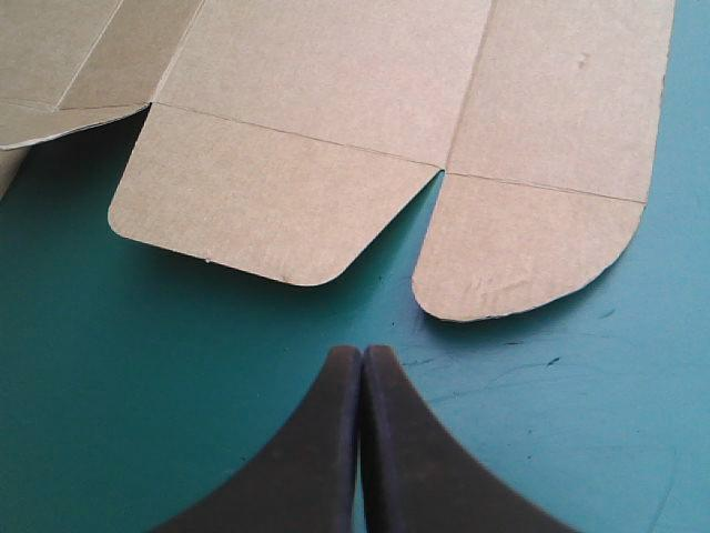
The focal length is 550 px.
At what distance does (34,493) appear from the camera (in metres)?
0.27

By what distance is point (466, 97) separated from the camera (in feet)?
1.02

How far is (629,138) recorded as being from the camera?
0.920 feet

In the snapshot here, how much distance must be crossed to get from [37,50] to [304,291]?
301 millimetres

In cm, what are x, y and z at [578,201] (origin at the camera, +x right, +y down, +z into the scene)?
(11.0, -1.9, 26.9)

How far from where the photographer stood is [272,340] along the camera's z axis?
0.28 m

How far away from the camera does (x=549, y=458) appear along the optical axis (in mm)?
229

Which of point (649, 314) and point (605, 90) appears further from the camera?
point (605, 90)

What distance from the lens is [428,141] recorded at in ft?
1.00

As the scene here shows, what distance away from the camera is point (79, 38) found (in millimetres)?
411

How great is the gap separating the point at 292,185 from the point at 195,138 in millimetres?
70

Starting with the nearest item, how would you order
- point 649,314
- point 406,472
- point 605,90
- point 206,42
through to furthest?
point 406,472, point 649,314, point 605,90, point 206,42

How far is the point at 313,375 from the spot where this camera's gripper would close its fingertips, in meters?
0.15

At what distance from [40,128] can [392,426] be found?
323 mm

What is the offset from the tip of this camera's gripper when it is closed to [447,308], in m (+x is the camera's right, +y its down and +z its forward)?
(0.041, -0.002, 0.126)

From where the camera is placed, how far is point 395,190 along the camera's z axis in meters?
0.29

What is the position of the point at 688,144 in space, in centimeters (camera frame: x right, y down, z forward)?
(16.5, -4.7, 27.3)

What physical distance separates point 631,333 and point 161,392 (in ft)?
0.74

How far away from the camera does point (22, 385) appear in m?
0.30

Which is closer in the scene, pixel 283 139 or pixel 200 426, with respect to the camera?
pixel 200 426

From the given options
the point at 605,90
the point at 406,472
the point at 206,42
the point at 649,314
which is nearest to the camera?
the point at 406,472

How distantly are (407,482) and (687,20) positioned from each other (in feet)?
1.07

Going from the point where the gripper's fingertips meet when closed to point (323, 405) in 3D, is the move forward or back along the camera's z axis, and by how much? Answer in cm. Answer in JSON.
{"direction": "back", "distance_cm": 3.1}

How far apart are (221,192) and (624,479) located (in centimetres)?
22.8

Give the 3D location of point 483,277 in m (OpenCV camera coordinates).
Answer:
(0.060, 0.017, 0.256)

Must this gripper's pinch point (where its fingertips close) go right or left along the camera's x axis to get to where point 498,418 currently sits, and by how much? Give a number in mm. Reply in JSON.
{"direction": "right", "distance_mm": 62}

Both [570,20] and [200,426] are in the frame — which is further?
[570,20]
